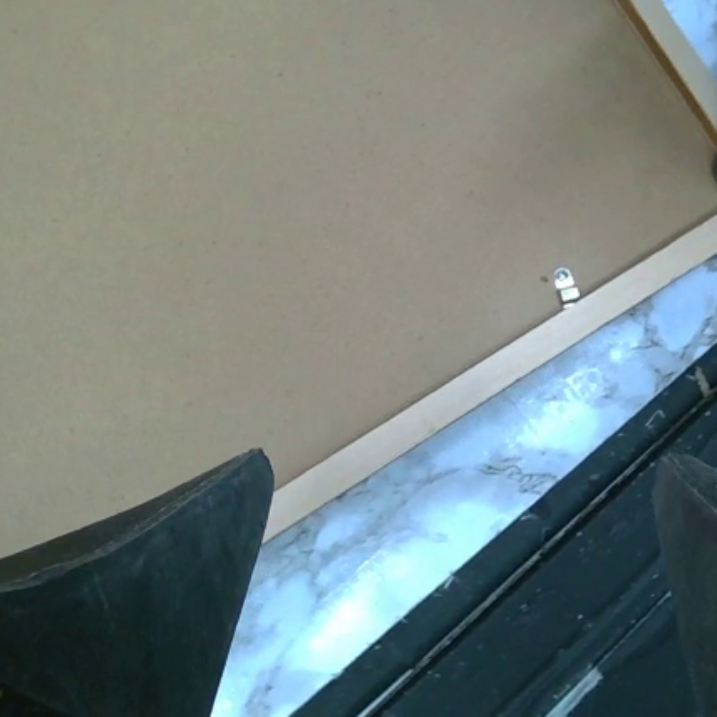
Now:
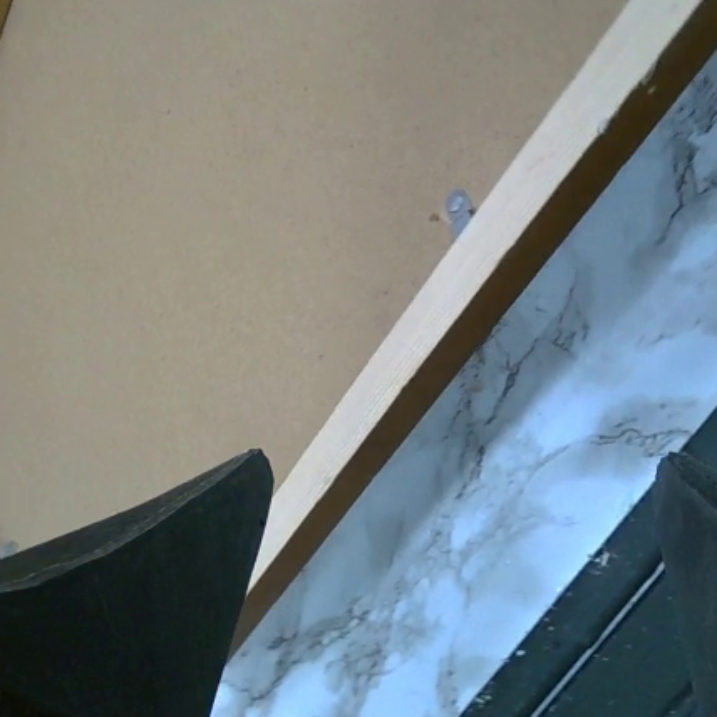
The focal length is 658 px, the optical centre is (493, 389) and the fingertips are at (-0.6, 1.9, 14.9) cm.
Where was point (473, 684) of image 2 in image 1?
[292, 702]
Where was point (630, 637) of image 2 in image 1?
[465, 654]
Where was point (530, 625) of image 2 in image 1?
[371, 640]
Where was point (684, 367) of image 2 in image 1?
[565, 426]
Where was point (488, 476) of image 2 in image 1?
[375, 482]
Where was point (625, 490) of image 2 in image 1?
[495, 518]
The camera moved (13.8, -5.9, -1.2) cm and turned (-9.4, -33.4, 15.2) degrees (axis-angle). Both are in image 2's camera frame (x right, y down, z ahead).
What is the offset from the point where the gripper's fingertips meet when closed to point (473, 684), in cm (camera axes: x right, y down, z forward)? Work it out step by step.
In image 1: (292, 702)
Lens distortion: small
Without the rotation = (292, 702) rotated by (9.4, 33.4, -15.2) degrees = (757, 572)
Disparity in x = 757 - 473 = 284 px
Pixels from centre = 757 - 493 = 264 px
Depth = (focal length * move right - pixels from centre * move ahead) / disparity = (658 * 13.8 - 264 * (-1.2)) / 284 = (9080.4 - (-316.8)) / 284 = 9397.2 / 284 = 33.1 cm
Right of the camera = (x - centre x) * depth / focal length = (473 - 493) * 33.1 / 658 = -1.0 cm
Down from the camera = (y - centre y) * depth / focal length = (684 - 389) * 33.1 / 658 = 14.8 cm
From the fingertips = (right, down, depth) - fingertips = (-1.0, 14.8, 33.1) - (-0.6, 1.9, 14.9) = (-0.4, 12.9, 18.2) cm
Between the fingers? no
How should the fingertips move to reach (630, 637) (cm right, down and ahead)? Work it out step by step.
In image 1: (465, 654)
Lens distortion: small
Without the rotation = (465, 654) rotated by (9.4, 33.4, -15.2) degrees = (945, 513)
Disparity in x = 945 - 630 = 315 px
Pixels from centre = 945 - 493 = 452 px
Depth = (focal length * move right - pixels from centre * move ahead) / disparity = (658 * 13.8 - 452 * (-1.2)) / 315 = (9080.4 - (-542.4)) / 315 = 9622.8 / 315 = 30.5 cm
Right of the camera = (x - centre x) * depth / focal length = (630 - 493) * 30.5 / 658 = 6.4 cm
Down from the camera = (y - centre y) * depth / focal length = (637 - 389) * 30.5 / 658 = 11.5 cm
From the fingertips = (right, down, depth) - fingertips = (6.4, 11.5, 30.5) - (-0.6, 1.9, 14.9) = (7.0, 9.6, 15.6) cm
Between the fingers? no
